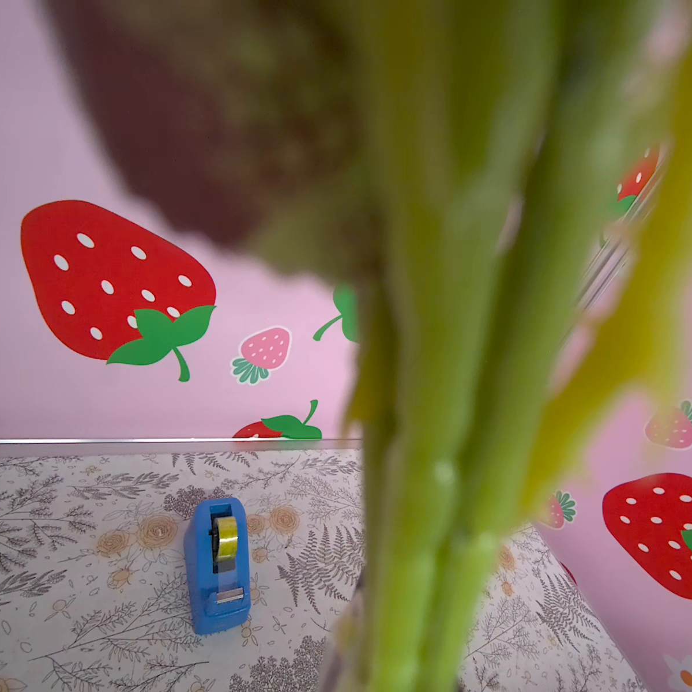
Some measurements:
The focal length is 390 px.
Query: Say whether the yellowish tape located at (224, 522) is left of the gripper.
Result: Yes.
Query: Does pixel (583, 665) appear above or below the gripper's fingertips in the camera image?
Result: Below.
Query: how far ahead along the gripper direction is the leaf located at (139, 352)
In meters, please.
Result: 0.327
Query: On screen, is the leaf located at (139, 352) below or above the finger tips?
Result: Above.
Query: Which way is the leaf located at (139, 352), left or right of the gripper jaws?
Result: left
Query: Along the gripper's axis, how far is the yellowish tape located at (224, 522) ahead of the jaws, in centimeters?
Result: 23.4
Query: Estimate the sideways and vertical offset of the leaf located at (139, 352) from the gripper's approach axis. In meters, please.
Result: 0.283 left, 0.100 down
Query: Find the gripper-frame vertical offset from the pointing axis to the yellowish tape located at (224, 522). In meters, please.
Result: 0.245 down
